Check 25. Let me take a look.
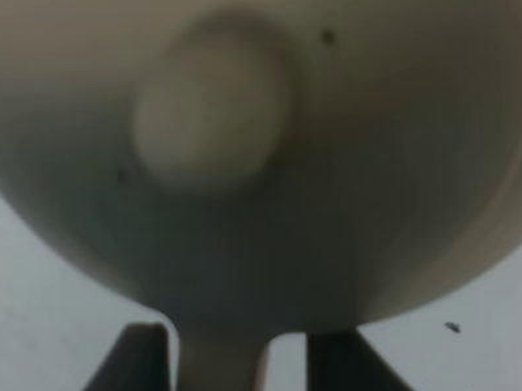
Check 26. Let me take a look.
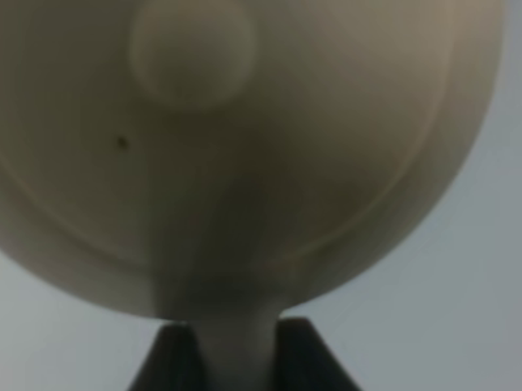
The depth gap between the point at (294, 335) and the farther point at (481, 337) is 0.318m.
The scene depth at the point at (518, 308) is 0.424m.
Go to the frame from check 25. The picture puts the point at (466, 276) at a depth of 0.170m.
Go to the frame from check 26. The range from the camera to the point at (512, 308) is 0.422m.
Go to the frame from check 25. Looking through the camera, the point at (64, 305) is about 0.186m away.
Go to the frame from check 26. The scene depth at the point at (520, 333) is 0.441m.
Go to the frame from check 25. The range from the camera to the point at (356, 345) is 0.105m.
